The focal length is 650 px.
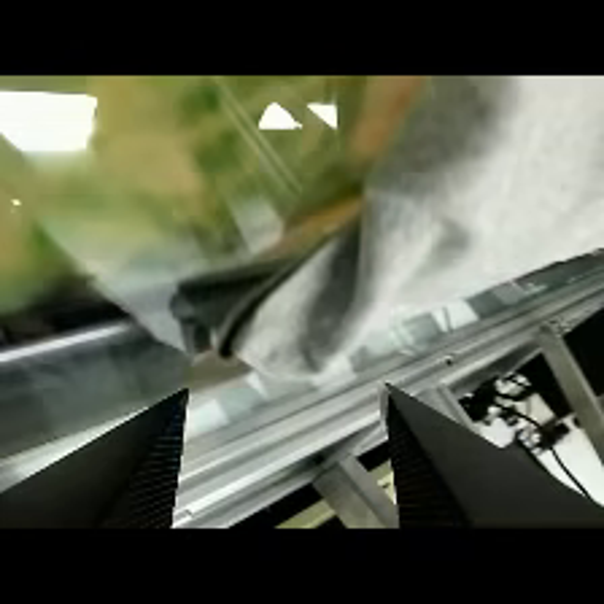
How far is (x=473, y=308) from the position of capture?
504 millimetres

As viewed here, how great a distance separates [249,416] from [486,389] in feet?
1.368

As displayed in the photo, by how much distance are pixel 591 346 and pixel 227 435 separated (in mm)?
461

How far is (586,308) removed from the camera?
60.3 centimetres

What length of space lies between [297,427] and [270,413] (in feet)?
0.079

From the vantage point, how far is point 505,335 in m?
0.511

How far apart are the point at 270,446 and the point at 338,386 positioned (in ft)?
0.194

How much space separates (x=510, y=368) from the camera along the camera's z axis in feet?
2.287

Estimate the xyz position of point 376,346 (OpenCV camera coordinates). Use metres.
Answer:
(0.063, 0.023, 0.431)

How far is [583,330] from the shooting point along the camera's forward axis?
663 mm

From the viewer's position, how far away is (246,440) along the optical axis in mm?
365

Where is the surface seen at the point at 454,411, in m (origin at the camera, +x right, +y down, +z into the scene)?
(0.111, 0.064, 0.418)

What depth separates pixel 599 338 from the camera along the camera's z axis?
0.655 m

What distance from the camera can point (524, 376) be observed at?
0.720m

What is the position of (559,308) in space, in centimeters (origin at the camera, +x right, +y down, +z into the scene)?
(24.4, -0.3, 56.9)

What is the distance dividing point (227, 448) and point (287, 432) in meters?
0.044

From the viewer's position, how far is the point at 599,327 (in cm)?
65.5

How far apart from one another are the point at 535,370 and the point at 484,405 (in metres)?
0.067
